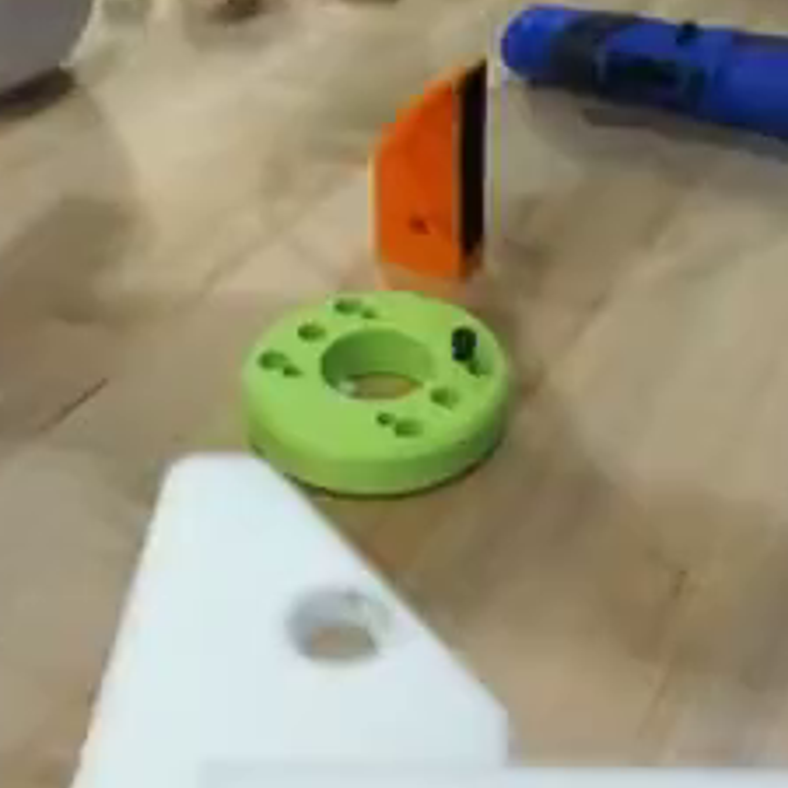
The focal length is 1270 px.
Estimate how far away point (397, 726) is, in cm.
12.2
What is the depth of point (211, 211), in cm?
53.7
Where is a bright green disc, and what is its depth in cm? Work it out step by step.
Location: (379, 379)
Endpoints: (246, 392), (509, 392)
Apparent span = 509 - 246 = 263 px
Real span ≈ 8.4 cm
Distance from the camera = focal length × real span / apparent span = 1270 × 8.4 / 263 = 40.6 cm
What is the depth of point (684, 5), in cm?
72.4
